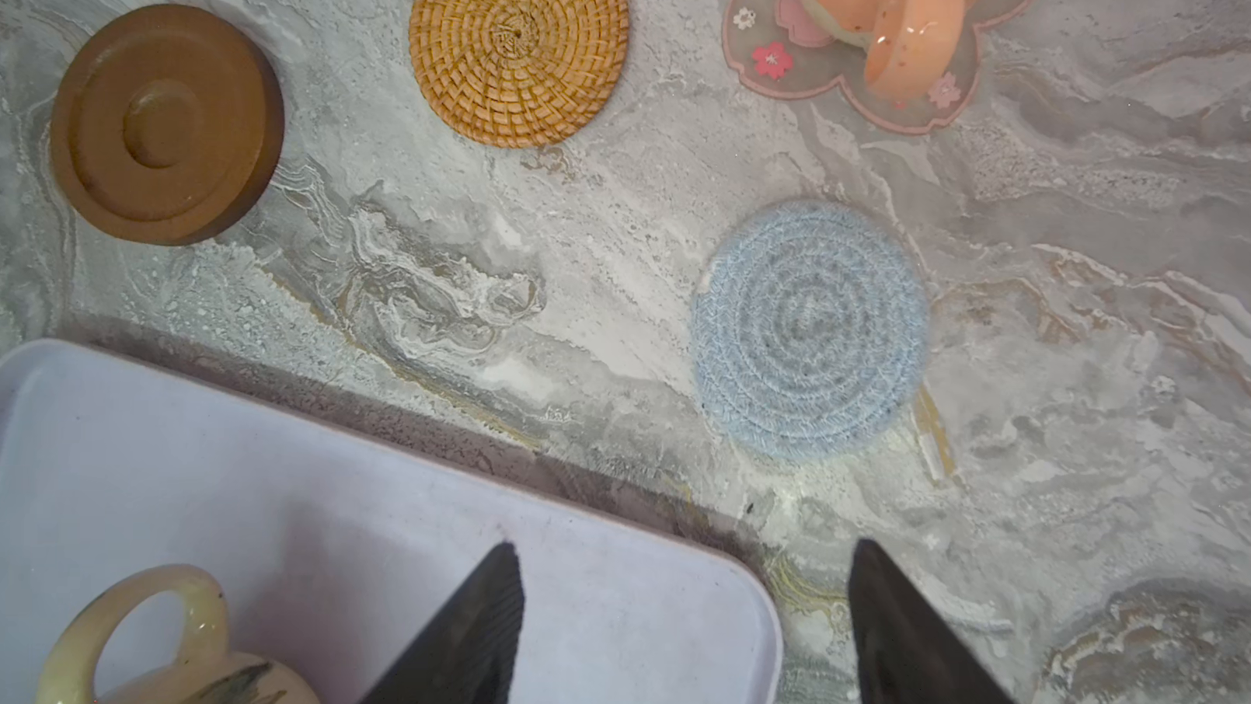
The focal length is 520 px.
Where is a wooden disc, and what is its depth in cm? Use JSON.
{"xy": [166, 120], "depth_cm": 25.6}
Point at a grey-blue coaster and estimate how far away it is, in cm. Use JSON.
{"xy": [809, 305], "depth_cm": 23.6}
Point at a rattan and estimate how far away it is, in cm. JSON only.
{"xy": [518, 26], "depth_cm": 25.2}
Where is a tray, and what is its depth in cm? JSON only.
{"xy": [120, 470], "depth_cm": 24.8}
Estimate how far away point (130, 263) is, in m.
0.258
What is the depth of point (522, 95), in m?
0.249
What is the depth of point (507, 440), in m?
0.243
